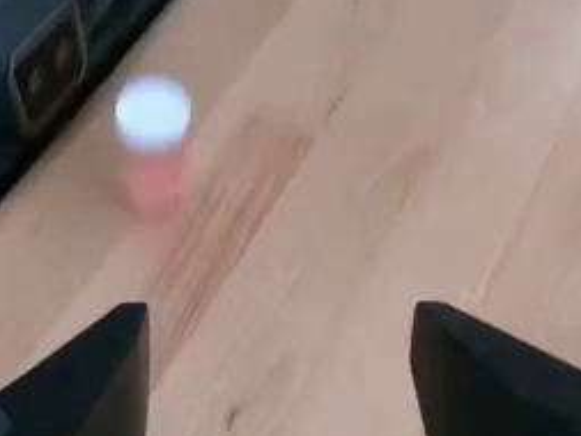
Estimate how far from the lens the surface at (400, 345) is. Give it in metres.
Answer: 0.300m.
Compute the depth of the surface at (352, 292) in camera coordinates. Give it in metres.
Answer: 0.307m.
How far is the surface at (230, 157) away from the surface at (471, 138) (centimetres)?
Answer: 11.3cm.
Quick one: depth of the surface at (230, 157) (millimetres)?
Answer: 327mm.
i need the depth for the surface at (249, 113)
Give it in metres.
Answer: 0.340m.
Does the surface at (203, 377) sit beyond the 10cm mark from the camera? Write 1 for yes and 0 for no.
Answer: 1
